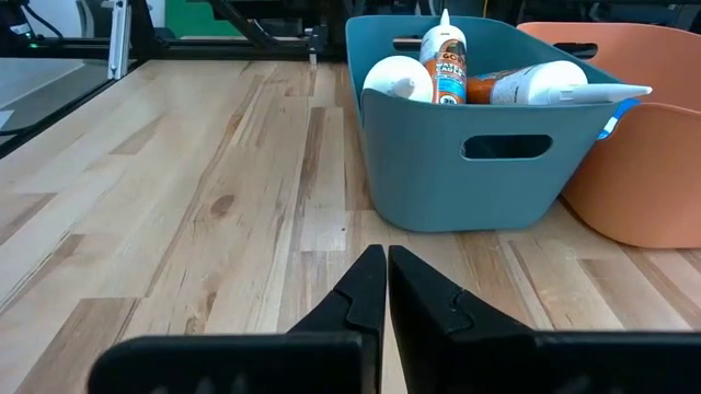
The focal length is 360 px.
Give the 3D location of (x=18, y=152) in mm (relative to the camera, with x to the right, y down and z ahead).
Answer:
(-370, -48, 380)

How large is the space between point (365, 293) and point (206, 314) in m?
0.186

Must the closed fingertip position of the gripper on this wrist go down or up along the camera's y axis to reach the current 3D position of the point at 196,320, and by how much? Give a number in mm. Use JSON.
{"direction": "down", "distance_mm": 57}

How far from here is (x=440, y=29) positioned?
37.6 centimetres

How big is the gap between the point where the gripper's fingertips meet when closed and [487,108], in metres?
0.133

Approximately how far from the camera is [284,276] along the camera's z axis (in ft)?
0.831

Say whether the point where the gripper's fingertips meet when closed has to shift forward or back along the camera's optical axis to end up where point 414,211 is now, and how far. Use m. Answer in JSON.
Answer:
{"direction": "forward", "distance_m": 0.151}

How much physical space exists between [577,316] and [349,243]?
0.165 metres

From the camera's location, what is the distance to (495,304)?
0.781ft

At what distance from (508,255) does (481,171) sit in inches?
3.14

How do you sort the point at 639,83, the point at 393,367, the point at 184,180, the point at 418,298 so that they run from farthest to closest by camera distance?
the point at 639,83, the point at 184,180, the point at 393,367, the point at 418,298

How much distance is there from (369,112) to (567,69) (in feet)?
0.490

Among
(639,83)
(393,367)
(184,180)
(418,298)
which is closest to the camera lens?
(418,298)

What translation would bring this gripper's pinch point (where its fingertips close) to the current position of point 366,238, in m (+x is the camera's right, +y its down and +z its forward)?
(-0.005, 0.015, 0.178)

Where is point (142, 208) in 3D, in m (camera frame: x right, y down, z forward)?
(-0.189, 0.010, 0.307)

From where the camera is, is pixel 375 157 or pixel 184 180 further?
pixel 184 180

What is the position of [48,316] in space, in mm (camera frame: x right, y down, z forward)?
(-190, 73, 215)

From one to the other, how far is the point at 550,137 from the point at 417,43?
25.7 cm

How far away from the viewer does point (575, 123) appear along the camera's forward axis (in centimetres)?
22.0

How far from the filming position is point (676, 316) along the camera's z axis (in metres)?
0.234

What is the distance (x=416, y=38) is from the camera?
432mm

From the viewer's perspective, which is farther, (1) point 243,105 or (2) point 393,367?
(1) point 243,105

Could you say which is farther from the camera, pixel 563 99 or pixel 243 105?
pixel 243 105

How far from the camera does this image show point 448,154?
0.225 meters

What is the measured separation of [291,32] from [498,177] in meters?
0.641

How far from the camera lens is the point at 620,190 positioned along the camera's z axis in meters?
0.266

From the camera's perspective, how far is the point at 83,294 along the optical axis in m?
0.229
